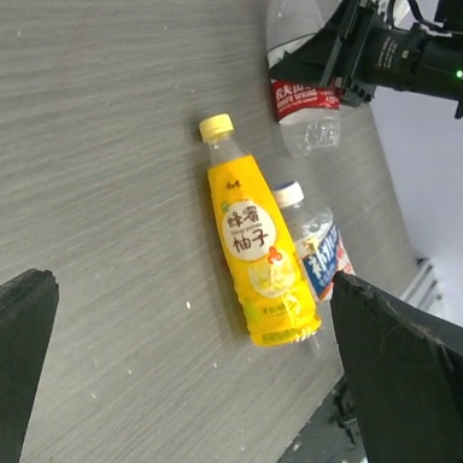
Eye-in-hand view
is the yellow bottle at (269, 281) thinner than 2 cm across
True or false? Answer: False
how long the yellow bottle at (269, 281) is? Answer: Approximately 21.4 cm
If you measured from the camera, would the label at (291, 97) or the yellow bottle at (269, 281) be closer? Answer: The yellow bottle
